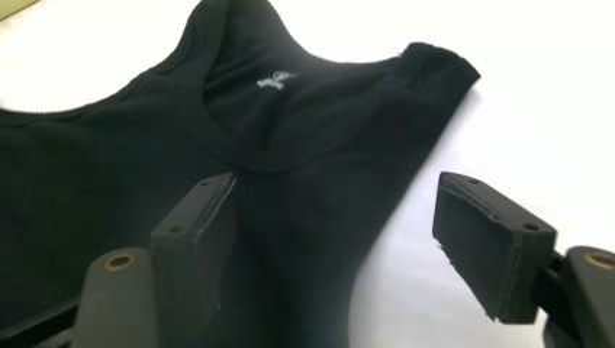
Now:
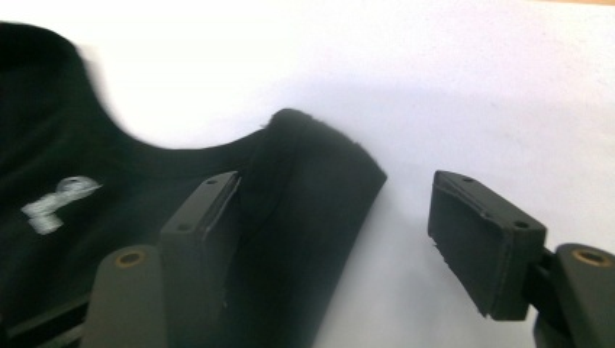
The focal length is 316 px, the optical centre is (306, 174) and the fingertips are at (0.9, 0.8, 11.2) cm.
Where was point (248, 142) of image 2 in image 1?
[386, 66]
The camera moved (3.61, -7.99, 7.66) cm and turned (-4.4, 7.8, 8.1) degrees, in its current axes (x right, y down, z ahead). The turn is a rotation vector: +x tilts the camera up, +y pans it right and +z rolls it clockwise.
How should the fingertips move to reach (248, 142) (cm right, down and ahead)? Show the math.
Match in image 1: (386, 66)
Lens distortion: small
Corrected for the turn = (386, 66) rotated by (4.4, -7.8, -8.1) degrees = (326, 33)
Shift in y = 33 − 142 = -109 px
Pixels from centre = 33 − 174 = -141 px
Depth = (focal length × move down − pixels from centre × move ahead) / shift = (316 × (-7.99) − (-141) × 7.66) / (-109) = (-2524.84 − (-1080.06)) / (-109) = -1444.78 / (-109) = 13.3 cm
Right of the camera = (x − centre x) × depth / focal length = (248 − 306) × 13.3 / 316 = -2.4 cm
Down from the camera = (y − centre y) × depth / focal length = (142 − 174) × 13.3 / 316 = -1.3 cm
From the fingertips = (right, down, depth) − fingertips = (-2.4, -1.3, 13.3) − (0.9, 0.8, 11.2) = (-3.3, -2.1, 2.1) cm
Between the fingers? no
